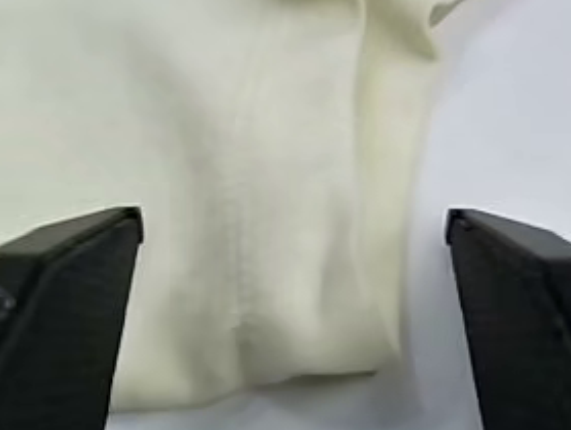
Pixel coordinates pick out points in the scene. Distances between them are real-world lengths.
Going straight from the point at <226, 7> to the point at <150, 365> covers 2.9 in.
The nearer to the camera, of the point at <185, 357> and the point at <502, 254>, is the point at <502, 254>.
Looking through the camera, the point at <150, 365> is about 4.2 in away.
